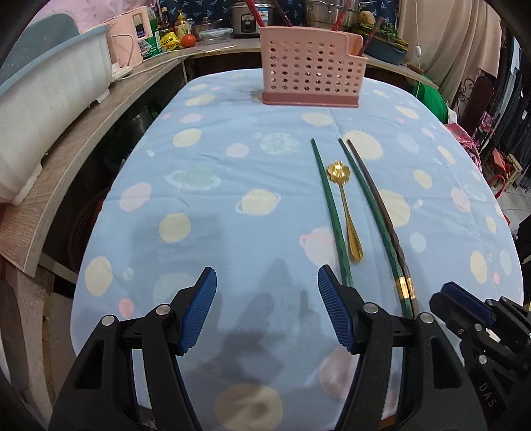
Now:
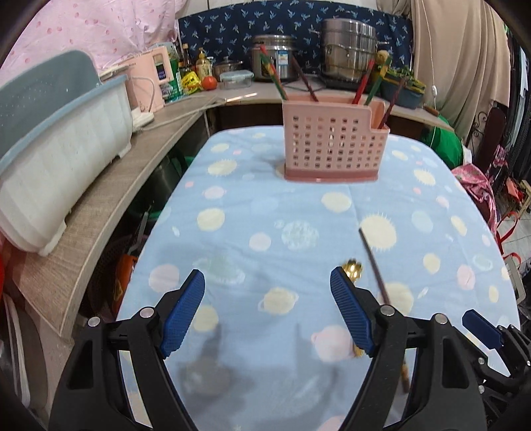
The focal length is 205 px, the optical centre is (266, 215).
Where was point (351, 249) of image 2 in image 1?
[335, 156]
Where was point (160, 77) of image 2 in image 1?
[139, 36]
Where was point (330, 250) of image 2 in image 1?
[313, 155]
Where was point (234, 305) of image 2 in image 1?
[209, 210]
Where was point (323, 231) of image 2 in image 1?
[304, 140]
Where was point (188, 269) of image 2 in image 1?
[161, 183]
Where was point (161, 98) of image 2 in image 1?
[139, 54]
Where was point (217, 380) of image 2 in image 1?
hidden
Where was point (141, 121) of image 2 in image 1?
[120, 73]
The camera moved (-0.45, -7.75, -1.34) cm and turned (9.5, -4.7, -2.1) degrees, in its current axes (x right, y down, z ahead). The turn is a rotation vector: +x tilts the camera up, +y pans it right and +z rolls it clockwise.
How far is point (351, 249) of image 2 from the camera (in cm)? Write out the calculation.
Same point in image 1: (335, 156)
Lens distortion: too large to triangulate
Estimated depth ≈ 25.6 cm
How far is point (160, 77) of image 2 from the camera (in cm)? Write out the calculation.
Same point in image 1: (139, 36)
Lens distortion: too large to triangulate
Estimated depth ≈ 55.6 cm
